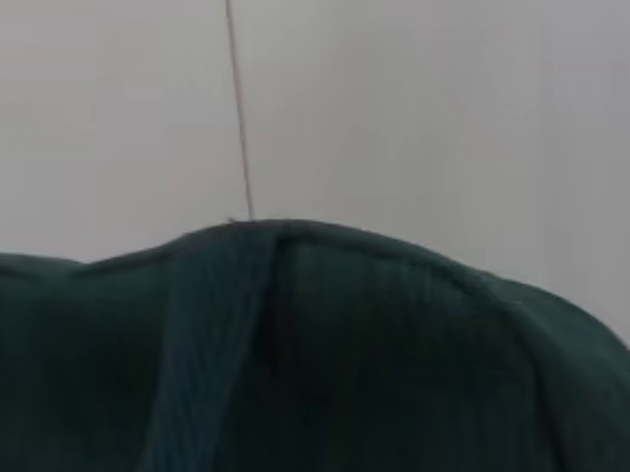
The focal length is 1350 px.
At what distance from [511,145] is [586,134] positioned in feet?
0.340

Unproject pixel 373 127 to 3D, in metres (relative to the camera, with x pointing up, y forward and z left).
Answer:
(0.062, 0.770, -0.033)

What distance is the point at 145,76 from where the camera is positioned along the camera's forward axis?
0.629 meters

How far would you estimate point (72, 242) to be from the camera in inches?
23.06

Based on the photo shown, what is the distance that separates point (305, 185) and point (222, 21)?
3.89 inches

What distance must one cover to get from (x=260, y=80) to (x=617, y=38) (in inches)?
16.24

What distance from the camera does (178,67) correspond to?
2.122ft

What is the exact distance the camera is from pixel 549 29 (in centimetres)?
93.8

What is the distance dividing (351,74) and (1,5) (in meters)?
0.245

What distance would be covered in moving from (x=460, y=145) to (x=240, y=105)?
0.201 metres

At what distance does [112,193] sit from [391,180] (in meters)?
0.220

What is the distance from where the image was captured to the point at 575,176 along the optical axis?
3.115ft

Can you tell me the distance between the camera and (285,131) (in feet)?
2.319

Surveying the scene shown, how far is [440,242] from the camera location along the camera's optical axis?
2.667ft

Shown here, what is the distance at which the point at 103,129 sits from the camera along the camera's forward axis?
1.986 feet

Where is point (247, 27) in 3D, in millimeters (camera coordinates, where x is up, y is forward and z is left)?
(106, 690, 35)

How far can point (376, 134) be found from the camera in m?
0.771

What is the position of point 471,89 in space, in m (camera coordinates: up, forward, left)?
(0.091, 0.854, -0.097)
